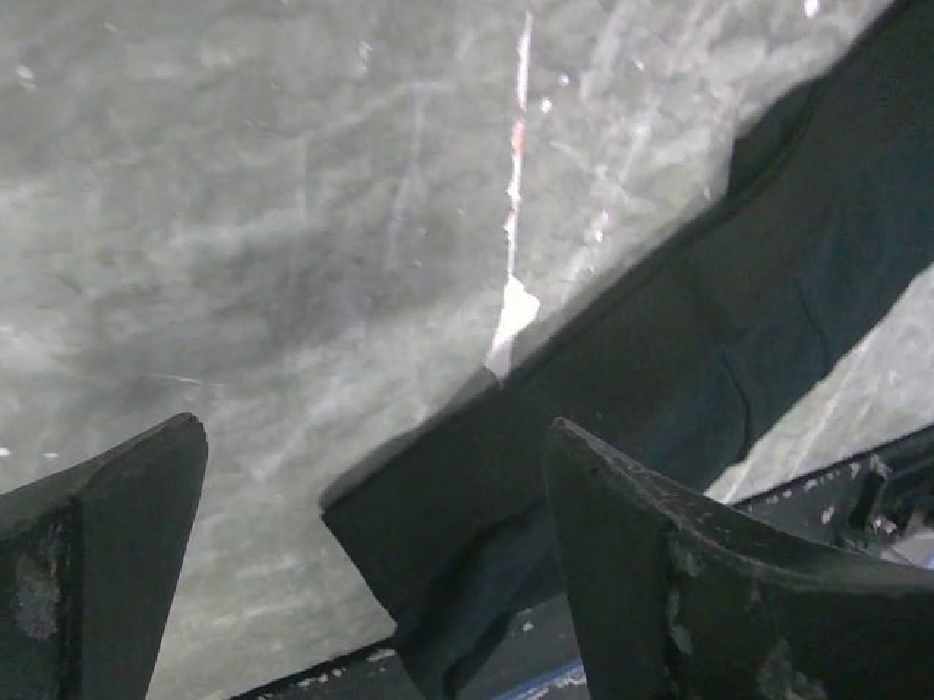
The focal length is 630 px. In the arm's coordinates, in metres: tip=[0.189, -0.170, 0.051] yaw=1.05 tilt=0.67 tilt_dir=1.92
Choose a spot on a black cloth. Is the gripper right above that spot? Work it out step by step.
Black cloth: at (874, 164)
Spot straight below the gripper: (308, 361)
Offset right in the image ≈ 0.225 m
Offset up in the image ≈ 0.050 m
Image right, in the arm's axes = (cos(yaw), sin(yaw)) = (cos(1.05), sin(1.05)) = (0.498, 0.867)
Image up, in the arm's axes = (-sin(yaw), cos(yaw)) = (-0.867, 0.498)
Move = offset right × image right + offset up × image up = 0.225 × (0.498, 0.867) + 0.050 × (-0.867, 0.498) = (0.069, 0.220) m
Goal = tip + move = (0.189, -0.170) + (0.069, 0.220) = (0.258, 0.050) m
Length of the move = √(0.069² + 0.220²) = 0.231 m
Lined up (within 0.02 m)? 0.231 ≥ 0.02, so no
